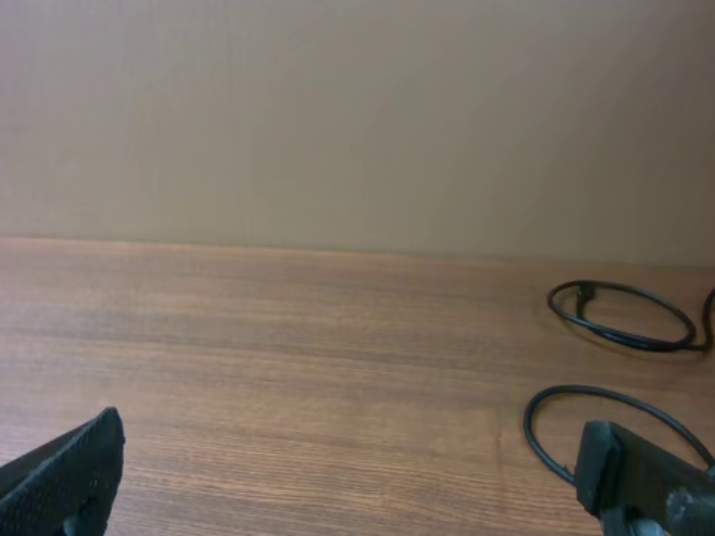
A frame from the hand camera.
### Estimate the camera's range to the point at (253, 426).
Roughly 35.6 cm from the viewpoint.

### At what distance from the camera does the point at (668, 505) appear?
7.2 cm or so.

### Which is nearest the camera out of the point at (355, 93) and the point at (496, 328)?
The point at (496, 328) is the nearer one.

